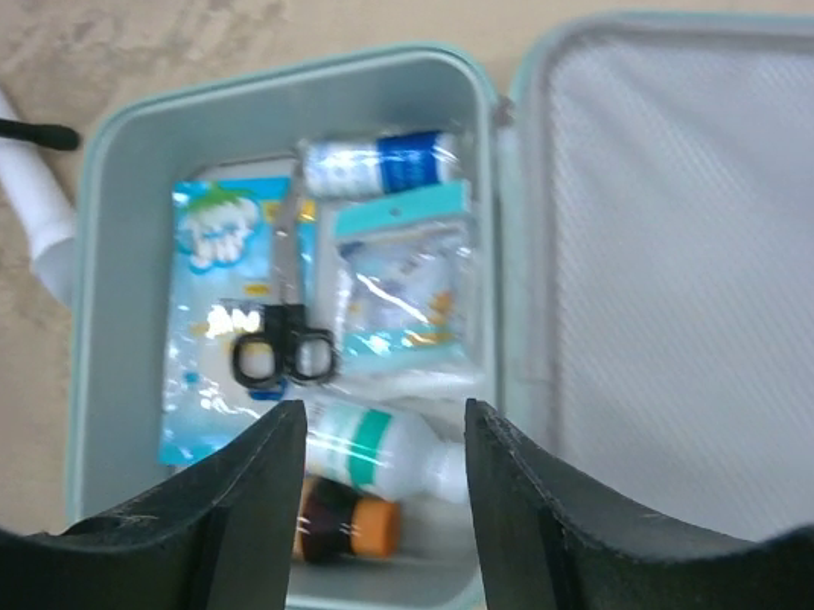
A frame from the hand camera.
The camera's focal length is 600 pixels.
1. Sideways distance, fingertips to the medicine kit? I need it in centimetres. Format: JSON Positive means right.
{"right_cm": 9}
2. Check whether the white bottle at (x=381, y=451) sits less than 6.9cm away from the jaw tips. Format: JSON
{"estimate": false}
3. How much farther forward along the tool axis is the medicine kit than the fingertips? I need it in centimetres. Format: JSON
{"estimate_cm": 9}
